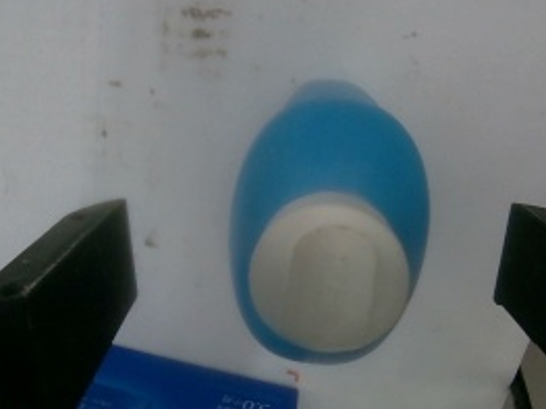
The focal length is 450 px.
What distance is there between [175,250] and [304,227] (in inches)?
8.81

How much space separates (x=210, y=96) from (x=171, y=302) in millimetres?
140

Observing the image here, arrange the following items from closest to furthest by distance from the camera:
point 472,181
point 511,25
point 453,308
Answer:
point 511,25 < point 472,181 < point 453,308

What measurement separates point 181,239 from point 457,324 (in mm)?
187

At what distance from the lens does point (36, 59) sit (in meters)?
0.27

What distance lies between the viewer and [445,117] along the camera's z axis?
0.841 ft

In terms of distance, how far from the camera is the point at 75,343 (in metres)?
0.08

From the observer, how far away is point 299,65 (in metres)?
0.26

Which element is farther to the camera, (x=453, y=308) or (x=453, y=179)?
(x=453, y=308)

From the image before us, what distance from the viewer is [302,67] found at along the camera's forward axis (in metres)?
0.26

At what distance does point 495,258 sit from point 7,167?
317mm

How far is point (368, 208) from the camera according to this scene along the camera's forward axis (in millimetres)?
90

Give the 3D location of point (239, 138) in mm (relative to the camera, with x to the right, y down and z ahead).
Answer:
(-20, -40, 272)

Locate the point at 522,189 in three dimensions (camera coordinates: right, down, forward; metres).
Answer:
(0.146, -0.008, 0.263)

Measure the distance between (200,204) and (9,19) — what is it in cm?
15.9

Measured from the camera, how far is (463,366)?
0.30m

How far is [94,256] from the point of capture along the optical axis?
0.09 metres

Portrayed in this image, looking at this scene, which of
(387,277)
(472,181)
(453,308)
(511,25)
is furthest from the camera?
(453,308)

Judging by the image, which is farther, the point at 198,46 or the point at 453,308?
the point at 453,308

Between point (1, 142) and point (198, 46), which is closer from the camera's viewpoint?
point (198, 46)

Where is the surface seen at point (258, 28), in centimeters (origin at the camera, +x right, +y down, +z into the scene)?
(-0.8, -9.9, 25.3)

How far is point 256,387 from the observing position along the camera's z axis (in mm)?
304

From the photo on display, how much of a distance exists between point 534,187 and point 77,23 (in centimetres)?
28.4
